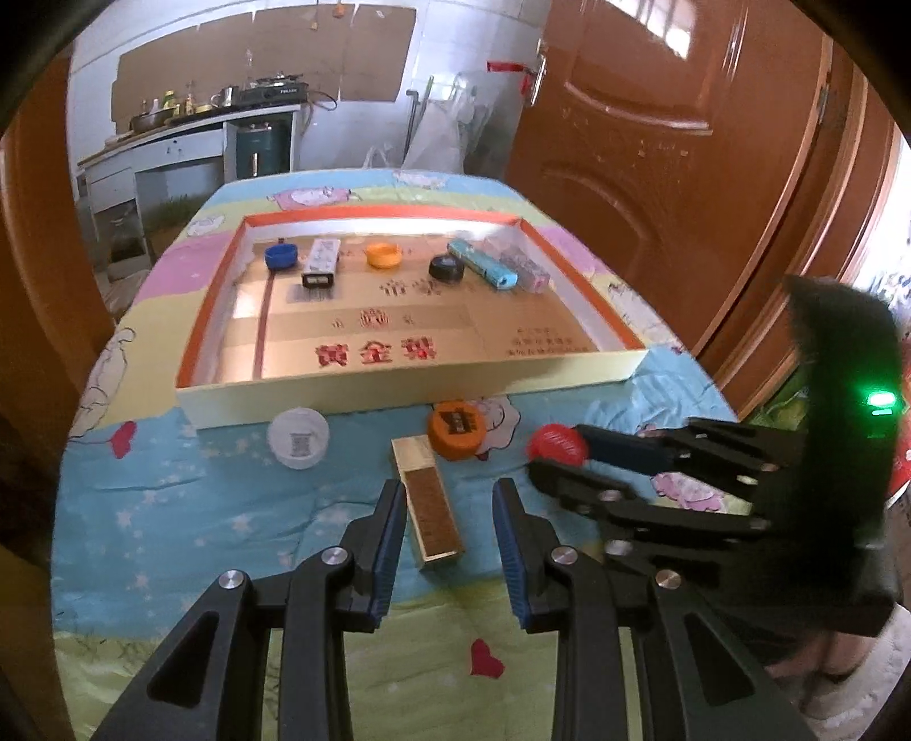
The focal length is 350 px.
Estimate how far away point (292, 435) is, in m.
0.16
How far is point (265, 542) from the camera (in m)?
0.13
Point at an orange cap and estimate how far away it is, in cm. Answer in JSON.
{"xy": [456, 428], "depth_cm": 17.6}
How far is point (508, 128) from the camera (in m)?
1.23
